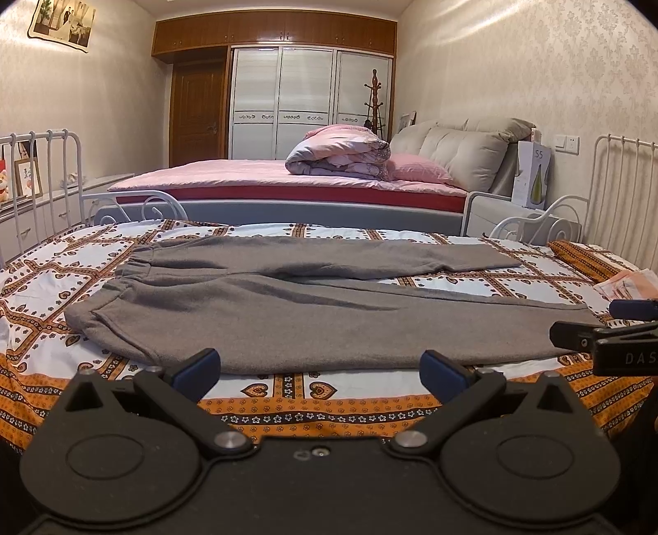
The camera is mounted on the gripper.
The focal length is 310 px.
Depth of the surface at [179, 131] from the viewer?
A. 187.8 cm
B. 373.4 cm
B.
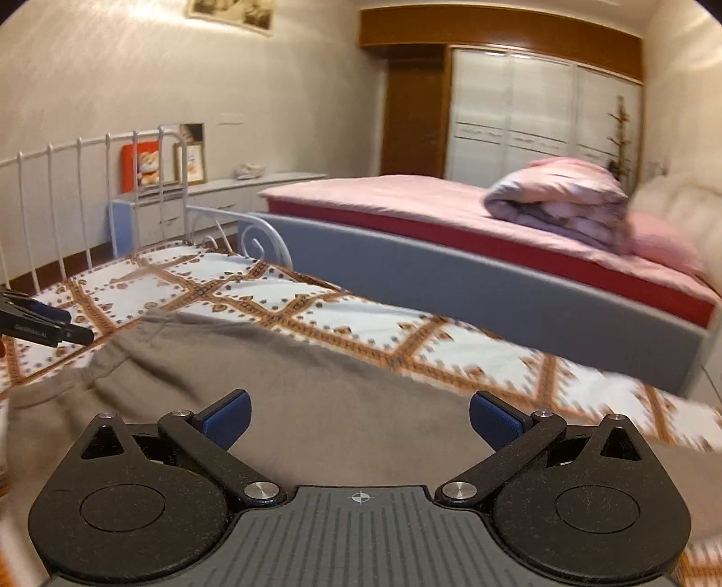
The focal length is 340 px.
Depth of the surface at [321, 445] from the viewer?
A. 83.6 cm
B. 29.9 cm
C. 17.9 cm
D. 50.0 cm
B.
